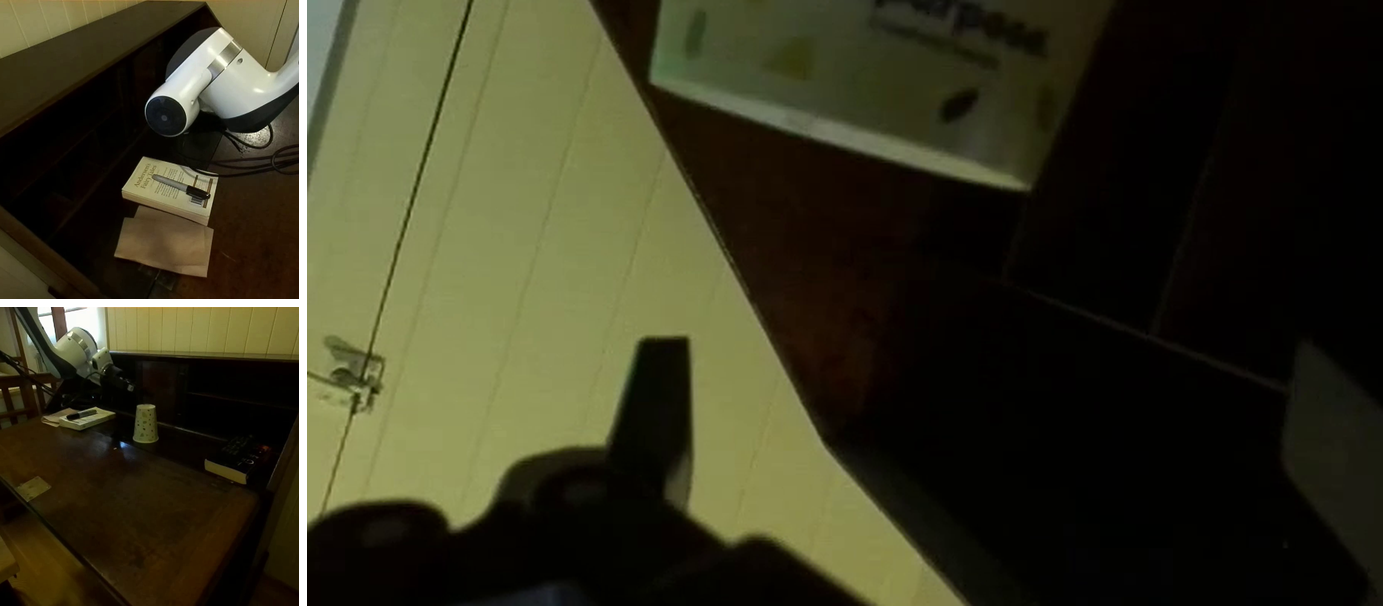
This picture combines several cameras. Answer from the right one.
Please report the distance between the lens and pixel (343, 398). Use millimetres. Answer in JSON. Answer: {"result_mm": 965}
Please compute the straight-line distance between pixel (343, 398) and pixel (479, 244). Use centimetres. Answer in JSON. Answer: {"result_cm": 17.8}
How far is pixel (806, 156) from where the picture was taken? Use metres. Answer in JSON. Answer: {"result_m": 0.569}
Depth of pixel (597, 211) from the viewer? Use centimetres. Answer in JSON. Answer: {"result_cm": 99.6}
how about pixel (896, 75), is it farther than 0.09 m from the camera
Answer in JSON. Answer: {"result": true}
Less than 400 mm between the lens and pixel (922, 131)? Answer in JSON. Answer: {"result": true}
